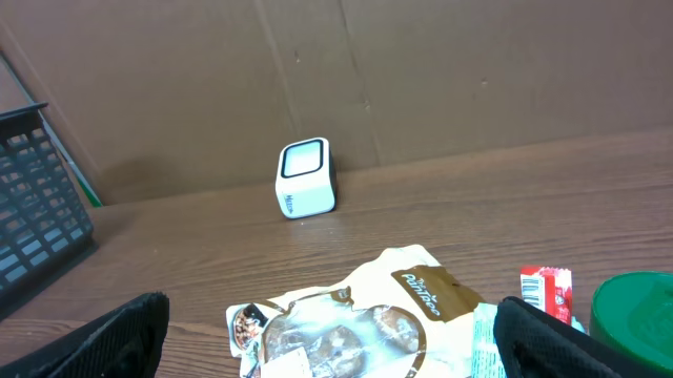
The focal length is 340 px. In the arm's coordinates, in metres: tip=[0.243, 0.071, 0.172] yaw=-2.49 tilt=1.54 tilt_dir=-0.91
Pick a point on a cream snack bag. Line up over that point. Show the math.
Cream snack bag: at (382, 324)
Going straight down, the gripper lands: below the image
Offset right in the image ≈ -0.005 m
Offset up in the image ≈ 0.137 m
Image right, in the arm's axes = (cos(yaw), sin(yaw)) = (cos(-2.49), sin(-2.49)) = (-0.795, -0.606)
Image up, in the arm's axes = (-sin(yaw), cos(yaw)) = (0.606, -0.795)
Move = offset right * image right + offset up * image up = -0.005 * (-0.795, -0.606) + 0.137 * (0.606, -0.795) = (0.087, -0.106) m
New position = tip + move = (0.243, 0.071) + (0.087, -0.106) = (0.330, -0.035) m
Distance to move = sqrt(0.087^2 + (-0.106)^2) = 0.137 m
Lined up to begin with (within 0.02 m)? 0.137 >= 0.02, so no
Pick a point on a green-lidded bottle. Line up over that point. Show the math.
Green-lidded bottle: at (632, 306)
Going straight down, the gripper lands: below the image
Offset right in the image ≈ 0.133 m
Offset up in the image ≈ 0.062 m
Image right, in the arm's axes = (cos(yaw), sin(yaw)) = (cos(-2.49), sin(-2.49)) = (-0.795, -0.606)
Image up, in the arm's axes = (-sin(yaw), cos(yaw)) = (0.606, -0.795)
Move = offset right * image right + offset up * image up = 0.133 * (-0.795, -0.606) + 0.062 * (0.606, -0.795) = (-0.068, -0.130) m
New position = tip + move = (0.243, 0.071) + (-0.068, -0.130) = (0.175, -0.059) m
Distance to move = sqrt((-0.068)^2 + (-0.130)^2) = 0.147 m
Lined up to begin with (within 0.02 m)? 0.147 >= 0.02, so no
